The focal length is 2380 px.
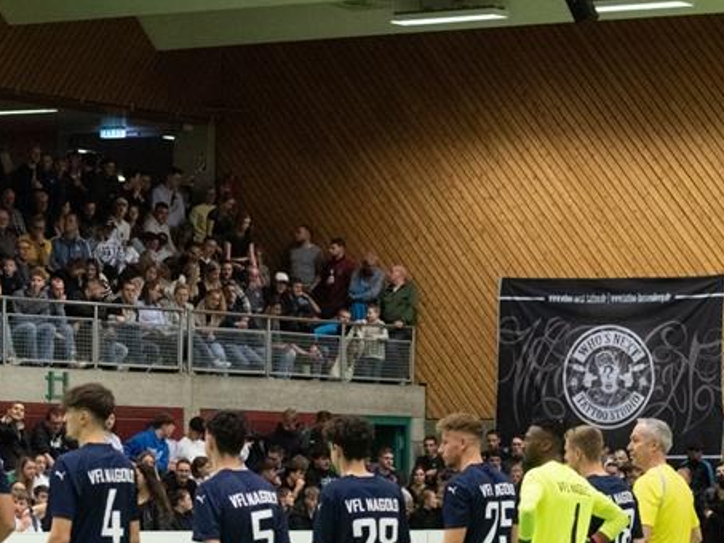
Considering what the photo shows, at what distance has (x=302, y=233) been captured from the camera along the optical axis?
38774 mm

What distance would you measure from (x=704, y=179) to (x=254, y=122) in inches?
321

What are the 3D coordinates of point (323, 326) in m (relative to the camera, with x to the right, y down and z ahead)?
(-0.60, 0.86, 37.26)

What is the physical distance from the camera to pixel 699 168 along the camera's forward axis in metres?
36.7

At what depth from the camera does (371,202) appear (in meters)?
39.3

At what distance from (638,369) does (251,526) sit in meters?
25.2

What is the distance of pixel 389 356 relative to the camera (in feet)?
123

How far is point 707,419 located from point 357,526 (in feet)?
79.6

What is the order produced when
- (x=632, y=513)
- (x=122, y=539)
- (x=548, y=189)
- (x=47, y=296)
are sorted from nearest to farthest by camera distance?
(x=122, y=539) → (x=632, y=513) → (x=47, y=296) → (x=548, y=189)

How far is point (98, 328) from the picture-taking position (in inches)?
1268

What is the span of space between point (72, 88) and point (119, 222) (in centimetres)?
304

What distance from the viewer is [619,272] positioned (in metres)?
37.1

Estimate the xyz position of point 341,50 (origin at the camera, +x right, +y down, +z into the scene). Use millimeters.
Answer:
(-340, -3689, 39851)

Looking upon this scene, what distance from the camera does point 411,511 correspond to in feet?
101

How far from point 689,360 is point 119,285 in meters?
8.72

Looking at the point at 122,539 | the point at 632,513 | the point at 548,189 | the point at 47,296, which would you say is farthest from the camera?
the point at 548,189

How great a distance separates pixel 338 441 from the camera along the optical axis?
12.3m

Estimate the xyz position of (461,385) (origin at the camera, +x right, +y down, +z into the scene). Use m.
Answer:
(1.59, 1.83, 38.05)

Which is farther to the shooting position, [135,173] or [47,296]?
[135,173]

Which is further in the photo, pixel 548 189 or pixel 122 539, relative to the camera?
pixel 548 189

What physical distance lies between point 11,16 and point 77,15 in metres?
1.21

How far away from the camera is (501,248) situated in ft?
125
